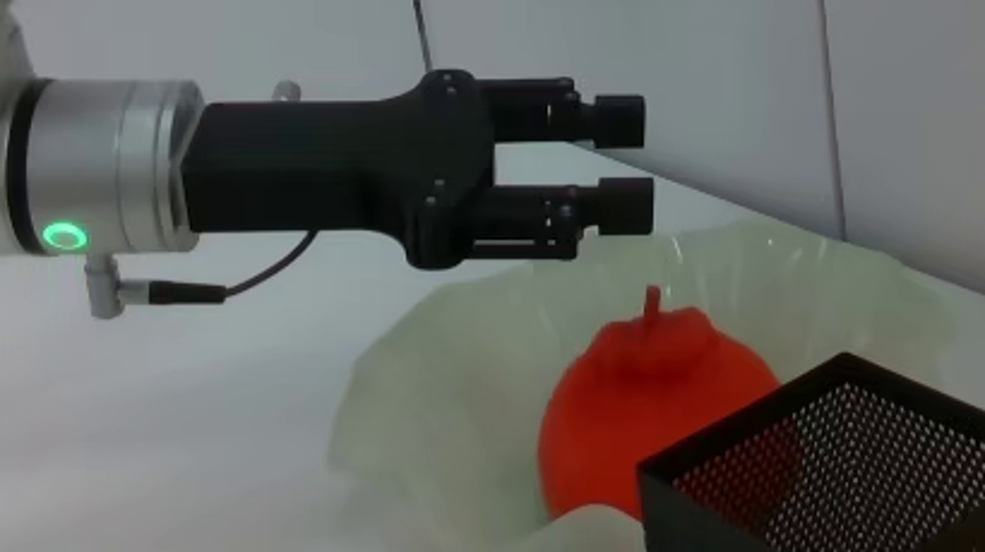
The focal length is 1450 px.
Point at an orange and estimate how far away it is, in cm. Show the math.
Position in the image: (640, 406)
Edges: (546, 495), (719, 329)
Span in the image = sqrt((719 - 546)**2 + (495 - 329)**2) = 240 px
Real span ~ 8.0 cm
Distance from the camera = focal length * real span / span in the image = 1450 * 8.0 / 240 = 48.3 cm
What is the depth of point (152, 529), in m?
0.55
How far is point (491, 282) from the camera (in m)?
0.59
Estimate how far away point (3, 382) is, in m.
0.68
